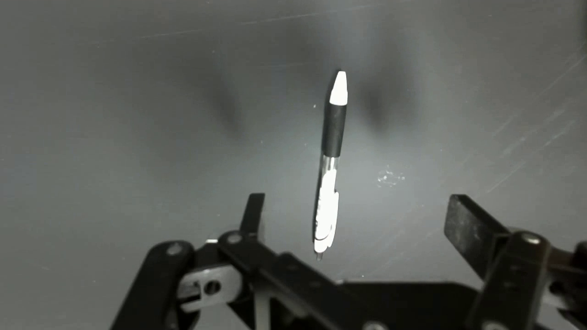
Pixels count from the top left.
Measure the straight-line distance from pixel [224, 23] to the pen at [335, 130].
A: 27 centimeters B: 19 centimeters C: 13 centimeters D: 9 centimeters
D
what depth is the pen at [335, 130] at
A: 42 centimeters B: 11 centimeters C: 6 centimeters D: 22 centimeters
D
If I'm looking through this camera, how far away is pixel [550, 147]?
A: 24 centimeters B: 36 centimeters
A
How much distance separates the camera from pixel [482, 223]?
A: 19 centimeters B: 9 centimeters C: 6 centimeters D: 13 centimeters
D
Next, the distance between pixel [510, 306] and pixel [307, 208].
A: 3 centimeters B: 5 centimeters C: 9 centimeters D: 17 centimeters
D
please estimate depth for pixel [510, 306]
A: 5 centimeters B: 12 centimeters C: 8 centimeters D: 19 centimeters
C
